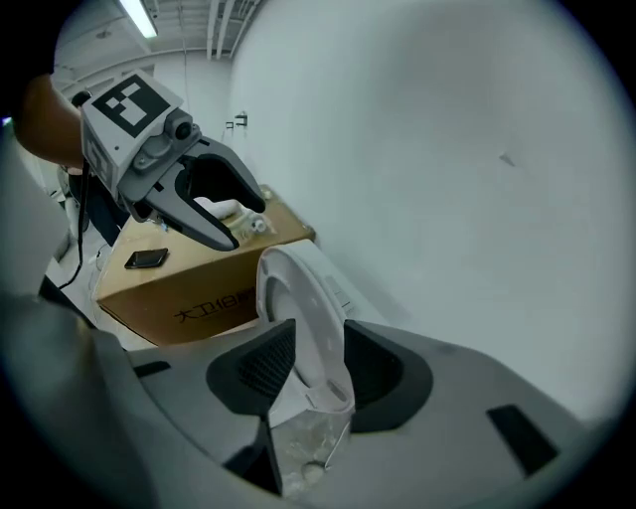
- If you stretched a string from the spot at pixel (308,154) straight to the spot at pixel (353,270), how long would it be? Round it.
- 43 centimeters
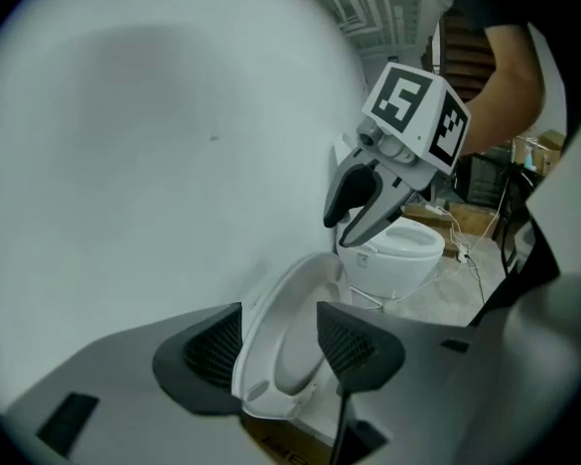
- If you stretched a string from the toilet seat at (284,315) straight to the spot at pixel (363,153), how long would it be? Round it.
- 24 centimeters
